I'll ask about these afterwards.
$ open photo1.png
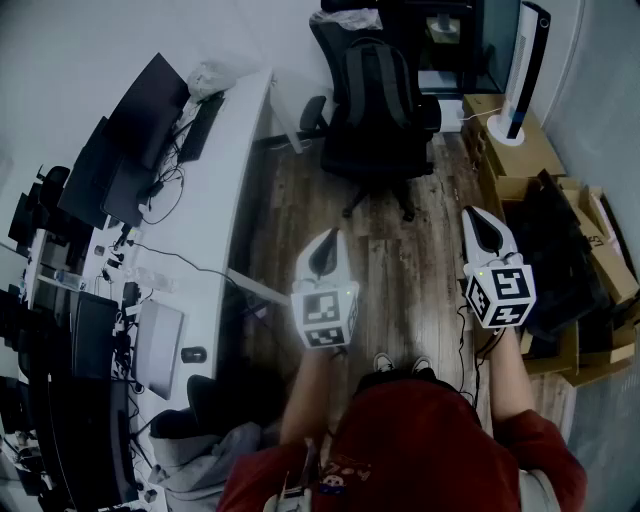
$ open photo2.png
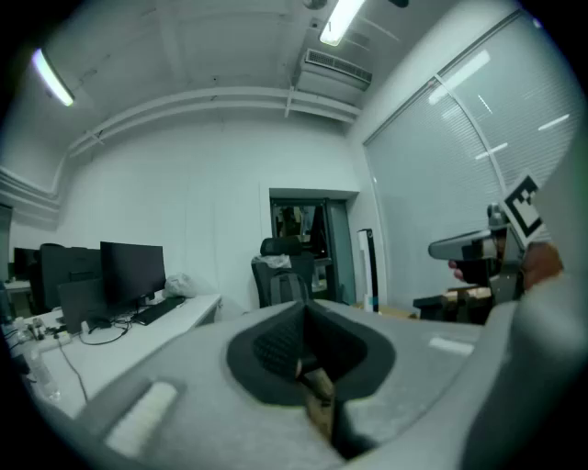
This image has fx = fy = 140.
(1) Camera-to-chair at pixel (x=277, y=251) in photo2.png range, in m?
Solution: approx. 1.13 meters
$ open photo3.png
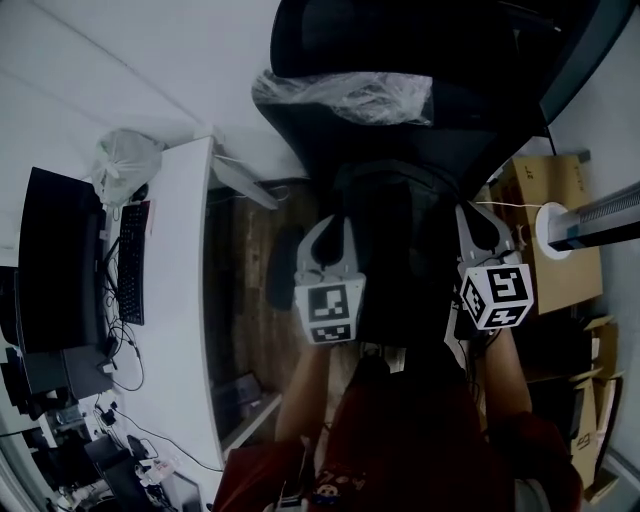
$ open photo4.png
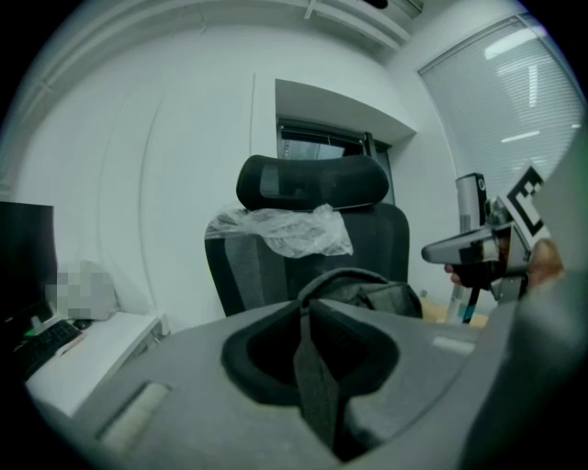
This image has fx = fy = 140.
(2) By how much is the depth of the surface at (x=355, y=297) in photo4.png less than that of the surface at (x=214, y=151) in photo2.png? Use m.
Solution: 1.08 meters
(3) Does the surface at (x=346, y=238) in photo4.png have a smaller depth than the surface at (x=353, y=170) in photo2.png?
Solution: yes
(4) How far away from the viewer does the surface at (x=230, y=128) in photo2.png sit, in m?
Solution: approx. 1.35 meters
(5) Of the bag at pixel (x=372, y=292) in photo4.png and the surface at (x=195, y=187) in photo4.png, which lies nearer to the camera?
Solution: the bag at pixel (x=372, y=292) in photo4.png
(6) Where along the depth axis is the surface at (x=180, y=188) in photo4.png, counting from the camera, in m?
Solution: approx. 0.39 meters
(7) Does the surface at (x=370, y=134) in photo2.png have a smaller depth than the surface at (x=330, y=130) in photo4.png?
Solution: no
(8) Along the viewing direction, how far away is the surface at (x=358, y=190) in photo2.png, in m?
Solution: approx. 1.65 meters
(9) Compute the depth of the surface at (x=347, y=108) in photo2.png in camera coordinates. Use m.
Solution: approx. 1.30 meters
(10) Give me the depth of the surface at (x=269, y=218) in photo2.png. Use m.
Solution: approx. 1.33 meters
